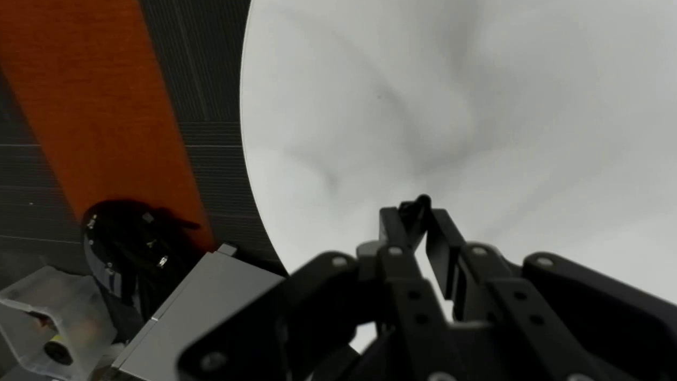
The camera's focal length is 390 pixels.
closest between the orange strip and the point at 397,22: point at 397,22
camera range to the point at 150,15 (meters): 1.080
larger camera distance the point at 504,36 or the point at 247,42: point at 247,42
